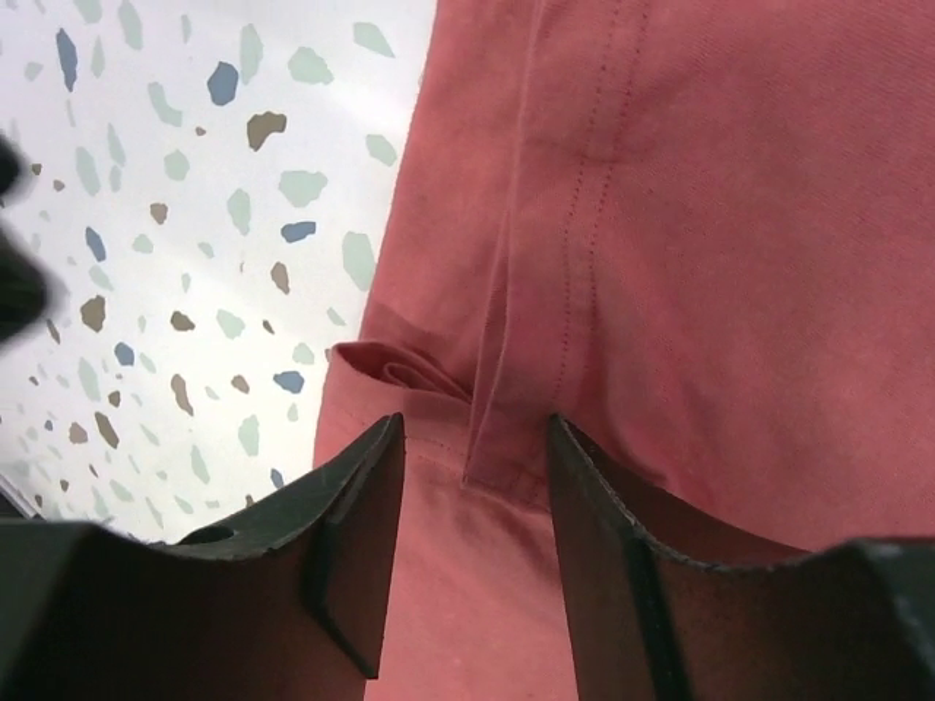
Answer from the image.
[INFO] finger-to-bunched sleeve at (x=403, y=365) gap (cm): 3
